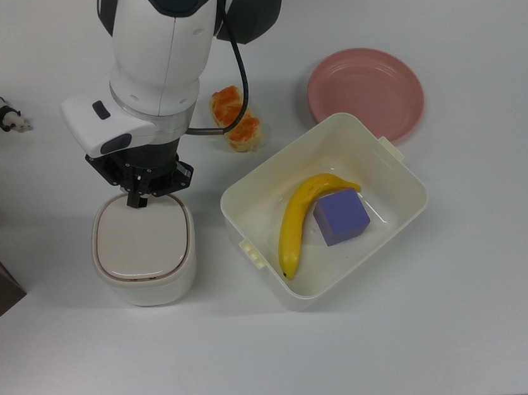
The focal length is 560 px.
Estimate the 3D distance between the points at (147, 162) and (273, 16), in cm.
20.1
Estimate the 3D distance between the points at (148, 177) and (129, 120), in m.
0.132
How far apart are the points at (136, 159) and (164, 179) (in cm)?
10.7
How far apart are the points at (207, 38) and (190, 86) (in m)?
0.059
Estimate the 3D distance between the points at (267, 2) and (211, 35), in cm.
9.1
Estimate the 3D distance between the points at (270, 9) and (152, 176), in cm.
23.3
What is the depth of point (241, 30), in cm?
56.6
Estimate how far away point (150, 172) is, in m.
0.646
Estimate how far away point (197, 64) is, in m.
0.493
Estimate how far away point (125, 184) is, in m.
0.689
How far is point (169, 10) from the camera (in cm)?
44.1
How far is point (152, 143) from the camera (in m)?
0.565
